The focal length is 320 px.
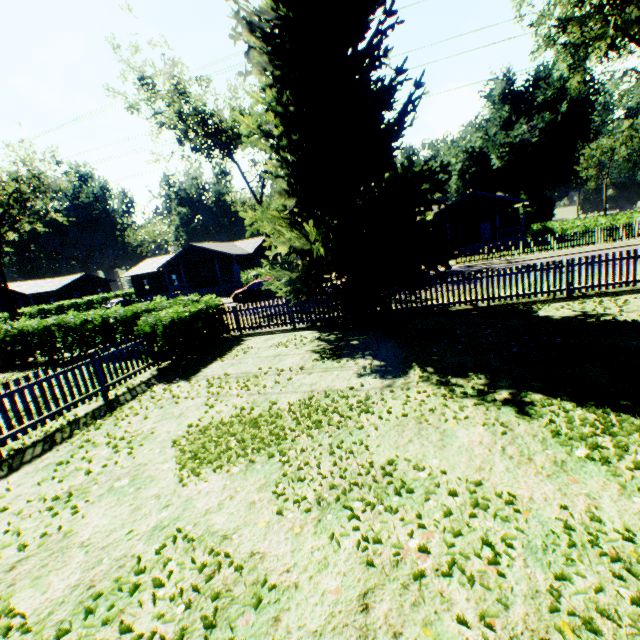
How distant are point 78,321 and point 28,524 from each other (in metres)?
12.4

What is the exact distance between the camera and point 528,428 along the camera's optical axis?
449cm

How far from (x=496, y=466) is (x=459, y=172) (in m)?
55.6

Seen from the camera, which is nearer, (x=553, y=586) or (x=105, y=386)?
(x=553, y=586)

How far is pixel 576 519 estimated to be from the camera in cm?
305

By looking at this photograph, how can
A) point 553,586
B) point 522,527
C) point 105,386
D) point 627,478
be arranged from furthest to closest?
point 105,386
point 627,478
point 522,527
point 553,586

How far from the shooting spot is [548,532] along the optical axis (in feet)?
9.75

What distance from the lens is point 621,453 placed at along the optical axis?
12.1 feet

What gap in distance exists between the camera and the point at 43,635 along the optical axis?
2.79m

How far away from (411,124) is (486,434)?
34.2 ft

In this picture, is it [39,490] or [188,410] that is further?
[188,410]

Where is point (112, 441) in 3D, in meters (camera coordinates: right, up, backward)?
(-4.04, -2.37, -6.23)

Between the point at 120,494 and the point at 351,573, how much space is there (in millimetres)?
3571

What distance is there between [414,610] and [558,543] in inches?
55.8

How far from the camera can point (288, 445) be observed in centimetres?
508

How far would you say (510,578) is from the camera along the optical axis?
8.67 ft

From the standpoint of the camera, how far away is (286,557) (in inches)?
125

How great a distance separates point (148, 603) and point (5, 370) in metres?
18.1

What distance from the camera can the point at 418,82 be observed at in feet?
31.8

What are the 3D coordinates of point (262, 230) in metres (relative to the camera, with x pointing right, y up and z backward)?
(-2.05, 3.19, -11.40)

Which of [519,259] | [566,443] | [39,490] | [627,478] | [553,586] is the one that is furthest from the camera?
[519,259]

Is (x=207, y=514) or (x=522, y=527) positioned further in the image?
(x=207, y=514)

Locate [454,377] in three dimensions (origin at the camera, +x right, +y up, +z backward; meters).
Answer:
(2.71, -1.16, -6.44)
